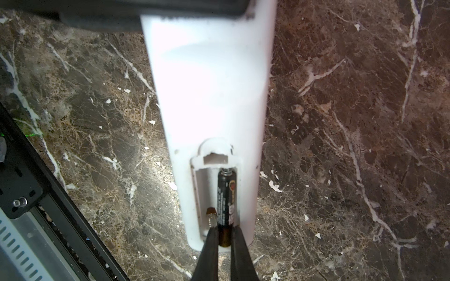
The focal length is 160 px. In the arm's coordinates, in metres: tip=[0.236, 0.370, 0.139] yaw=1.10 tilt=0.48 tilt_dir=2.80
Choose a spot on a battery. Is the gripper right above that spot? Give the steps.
Battery: pixel (227, 174)
Going straight down, the gripper lands at: (227, 185)
Gap right in the picture ≈ 0.004 m
Gap up in the picture ≈ 0.036 m
Picture right, in the arm's axes = (cos(yaw), sin(yaw)) = (cos(1.10), sin(1.10)) = (0.454, 0.891)
Picture up, in the arm's axes = (-sin(yaw), cos(yaw)) = (-0.891, 0.454)
Move = gap right * picture right + gap up * picture up = 0.004 * (0.454, 0.891) + 0.036 * (-0.891, 0.454) = (-0.030, 0.020) m
New position = tip + move = (0.236, 0.370) + (-0.030, 0.020) = (0.206, 0.390) m
Length of the move = sqrt((-0.030)^2 + 0.020^2) = 0.036 m
Lined up (within 0.02 m)? 0.036 >= 0.02, so no
